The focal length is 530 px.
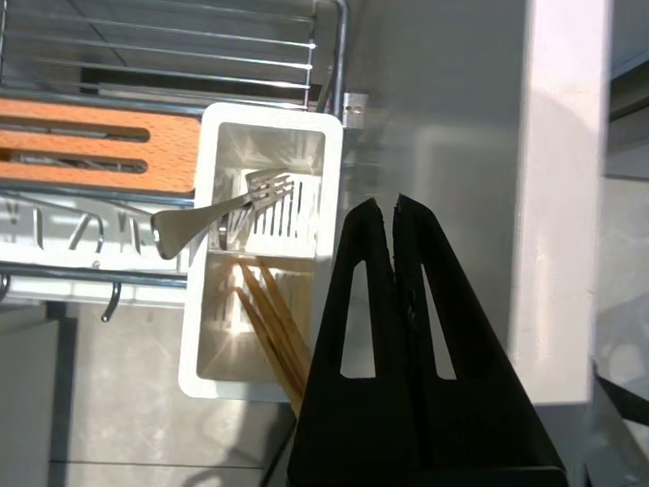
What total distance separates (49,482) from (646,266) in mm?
1100

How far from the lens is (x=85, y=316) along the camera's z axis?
33.75 inches

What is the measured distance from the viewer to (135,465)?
0.889 meters

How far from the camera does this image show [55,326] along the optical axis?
83.1cm

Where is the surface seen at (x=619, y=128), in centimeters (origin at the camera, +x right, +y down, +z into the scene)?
(37.9, -14.7, 66.1)

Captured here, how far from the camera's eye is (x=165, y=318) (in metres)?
0.867

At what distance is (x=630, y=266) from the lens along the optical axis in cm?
93.2

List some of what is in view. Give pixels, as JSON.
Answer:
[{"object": "spoon", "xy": [214, 216]}]

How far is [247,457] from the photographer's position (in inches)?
35.53

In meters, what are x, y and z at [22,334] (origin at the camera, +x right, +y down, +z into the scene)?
(-0.404, 0.122, 0.717)

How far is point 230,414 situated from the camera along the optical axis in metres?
0.897

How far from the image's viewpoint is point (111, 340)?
870mm
